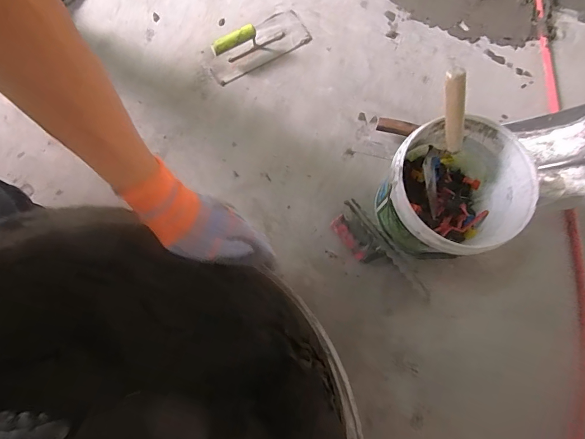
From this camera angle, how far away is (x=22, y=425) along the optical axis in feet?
1.24

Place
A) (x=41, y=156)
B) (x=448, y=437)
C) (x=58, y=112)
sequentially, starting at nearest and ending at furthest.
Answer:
1. (x=58, y=112)
2. (x=448, y=437)
3. (x=41, y=156)

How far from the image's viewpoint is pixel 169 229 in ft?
1.11

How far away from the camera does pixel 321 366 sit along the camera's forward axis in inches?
19.22

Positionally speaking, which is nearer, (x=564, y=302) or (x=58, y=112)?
(x=58, y=112)

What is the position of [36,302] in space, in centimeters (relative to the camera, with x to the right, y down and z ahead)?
(-50.5, 16.4, 71.1)

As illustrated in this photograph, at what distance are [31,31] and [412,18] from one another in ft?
3.21

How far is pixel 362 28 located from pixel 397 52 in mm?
112

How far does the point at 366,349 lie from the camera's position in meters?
0.79

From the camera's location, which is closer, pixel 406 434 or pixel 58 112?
pixel 58 112

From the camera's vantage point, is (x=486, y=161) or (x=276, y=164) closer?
(x=486, y=161)

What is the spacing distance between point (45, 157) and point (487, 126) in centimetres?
97.4

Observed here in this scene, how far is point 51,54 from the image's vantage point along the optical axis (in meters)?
0.24

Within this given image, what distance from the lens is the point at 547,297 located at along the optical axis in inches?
31.13

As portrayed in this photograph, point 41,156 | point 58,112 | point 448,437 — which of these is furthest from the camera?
point 41,156

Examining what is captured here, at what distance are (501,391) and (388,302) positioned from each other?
281 millimetres

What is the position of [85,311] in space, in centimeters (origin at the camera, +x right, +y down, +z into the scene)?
(-43.1, 19.1, 75.1)

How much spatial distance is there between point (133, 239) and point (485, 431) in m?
0.78

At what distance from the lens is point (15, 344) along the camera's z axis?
65.8 centimetres

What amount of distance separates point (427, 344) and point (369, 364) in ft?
0.44

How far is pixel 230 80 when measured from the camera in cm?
92.5

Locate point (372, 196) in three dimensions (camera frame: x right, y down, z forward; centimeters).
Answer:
(18.8, -5.5, 85.2)

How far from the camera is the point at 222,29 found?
95.2cm
